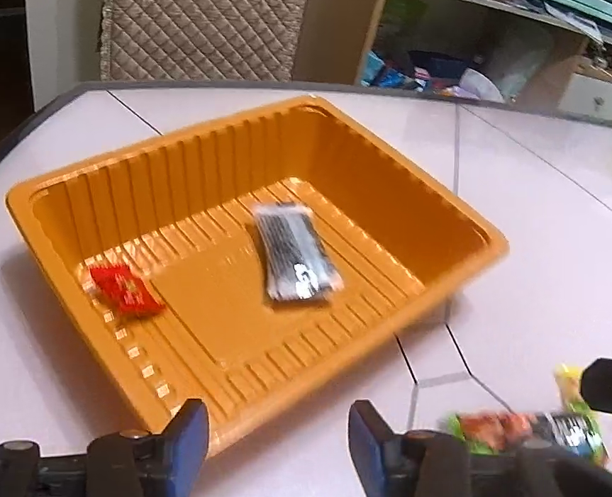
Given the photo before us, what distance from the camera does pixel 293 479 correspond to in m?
0.273

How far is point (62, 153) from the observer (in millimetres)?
433

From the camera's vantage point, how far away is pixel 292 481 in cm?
27.2

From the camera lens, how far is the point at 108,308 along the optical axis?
0.321m

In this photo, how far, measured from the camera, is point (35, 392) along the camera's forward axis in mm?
274

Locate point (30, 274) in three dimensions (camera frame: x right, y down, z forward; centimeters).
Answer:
(-19.1, 1.6, 33.3)

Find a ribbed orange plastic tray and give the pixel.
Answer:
(61, 252)

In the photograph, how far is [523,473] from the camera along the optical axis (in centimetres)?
8.2

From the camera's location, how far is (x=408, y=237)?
1.316ft

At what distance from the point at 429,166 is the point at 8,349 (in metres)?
0.420

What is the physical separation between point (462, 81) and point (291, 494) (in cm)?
123.0

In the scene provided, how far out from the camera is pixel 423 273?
0.396 metres

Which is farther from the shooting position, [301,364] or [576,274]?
[576,274]

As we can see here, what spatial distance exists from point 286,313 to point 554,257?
0.281 meters

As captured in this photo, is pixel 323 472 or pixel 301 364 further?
pixel 301 364

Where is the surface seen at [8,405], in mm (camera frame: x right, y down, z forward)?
(-173, 90, 263)

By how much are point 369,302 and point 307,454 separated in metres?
0.126

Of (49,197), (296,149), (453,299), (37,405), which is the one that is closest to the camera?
(37,405)
